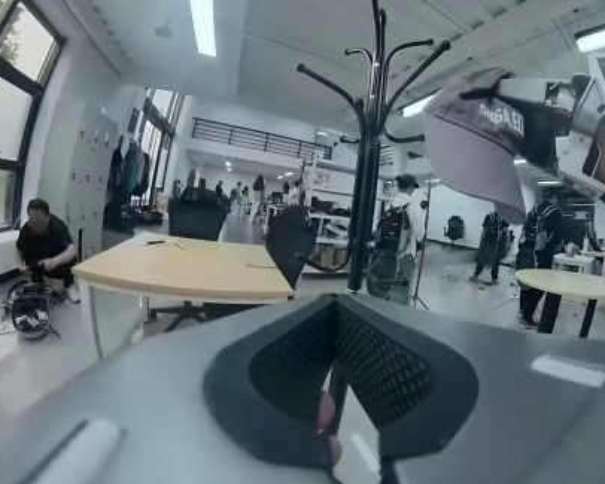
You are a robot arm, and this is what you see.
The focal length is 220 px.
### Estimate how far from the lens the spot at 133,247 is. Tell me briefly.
1.20 m.

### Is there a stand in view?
yes

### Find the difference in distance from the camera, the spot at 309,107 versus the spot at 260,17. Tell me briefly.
Estimated 1.86 m.

